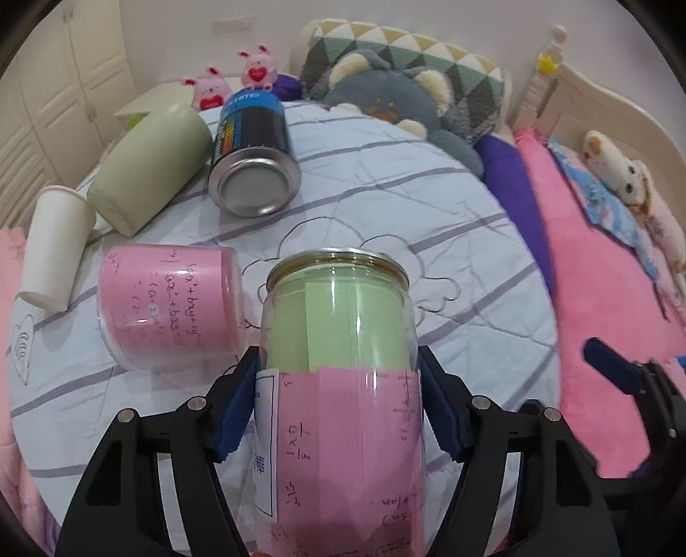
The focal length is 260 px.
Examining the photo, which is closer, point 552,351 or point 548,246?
point 552,351

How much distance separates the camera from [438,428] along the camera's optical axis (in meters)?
0.078

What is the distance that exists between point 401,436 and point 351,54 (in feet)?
2.919

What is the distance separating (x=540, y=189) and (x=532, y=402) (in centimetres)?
71.7

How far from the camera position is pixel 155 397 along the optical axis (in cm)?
11.7

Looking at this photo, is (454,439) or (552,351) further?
(552,351)

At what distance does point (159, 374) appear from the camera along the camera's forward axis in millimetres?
125

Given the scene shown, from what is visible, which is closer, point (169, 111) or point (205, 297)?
point (205, 297)

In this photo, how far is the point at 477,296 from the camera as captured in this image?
16.9 cm

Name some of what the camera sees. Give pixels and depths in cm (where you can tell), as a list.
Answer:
- clear jar cup (343,364)
- pale green cup (154,167): 15.0 cm
- striped white quilt (386,206): 20.2 cm
- blue-black can (253,159): 14.4 cm
- white paper cup (56,249)

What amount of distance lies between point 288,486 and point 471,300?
0.158m

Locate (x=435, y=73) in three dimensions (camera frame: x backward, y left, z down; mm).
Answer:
(-544, -284, -595)

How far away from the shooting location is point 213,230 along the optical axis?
17.7 centimetres

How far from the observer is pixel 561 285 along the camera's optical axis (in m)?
0.388

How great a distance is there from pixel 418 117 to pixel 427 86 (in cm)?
11.1

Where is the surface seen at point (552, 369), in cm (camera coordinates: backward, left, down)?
(-14.4, -16.5, 6.8)

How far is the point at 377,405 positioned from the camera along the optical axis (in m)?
0.074

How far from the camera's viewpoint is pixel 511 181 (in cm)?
49.9
